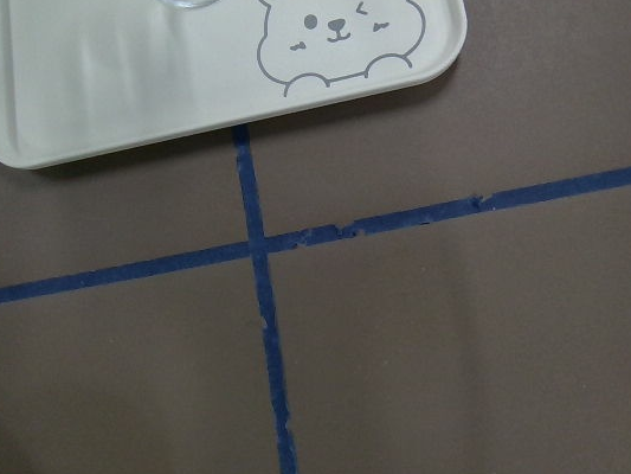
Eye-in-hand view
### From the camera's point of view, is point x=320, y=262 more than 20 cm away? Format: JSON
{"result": true}

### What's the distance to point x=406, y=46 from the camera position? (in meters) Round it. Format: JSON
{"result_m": 0.33}

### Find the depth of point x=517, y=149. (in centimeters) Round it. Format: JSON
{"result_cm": 31}

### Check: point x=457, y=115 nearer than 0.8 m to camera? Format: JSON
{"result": true}

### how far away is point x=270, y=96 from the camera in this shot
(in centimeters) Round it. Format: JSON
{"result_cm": 34}

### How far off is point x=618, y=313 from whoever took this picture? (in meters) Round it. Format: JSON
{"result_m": 0.29}

